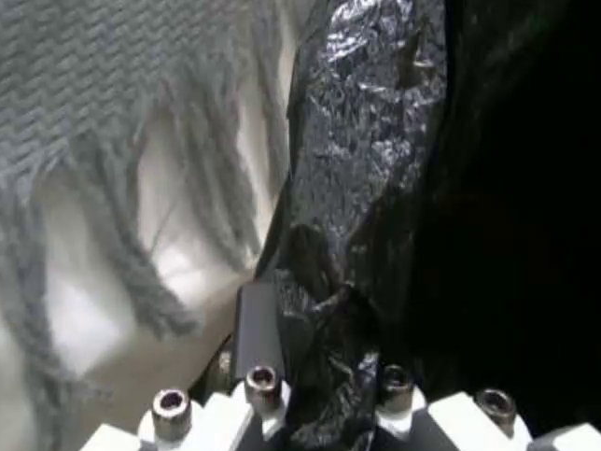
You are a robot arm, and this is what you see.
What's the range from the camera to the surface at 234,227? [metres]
The surface at 234,227 sits about 0.280 metres away.
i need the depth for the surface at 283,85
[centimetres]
Depth: 31.8 centimetres.
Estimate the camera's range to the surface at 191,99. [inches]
Around 10.5 inches.
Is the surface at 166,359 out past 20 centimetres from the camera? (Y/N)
Y.
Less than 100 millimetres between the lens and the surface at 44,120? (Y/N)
N.
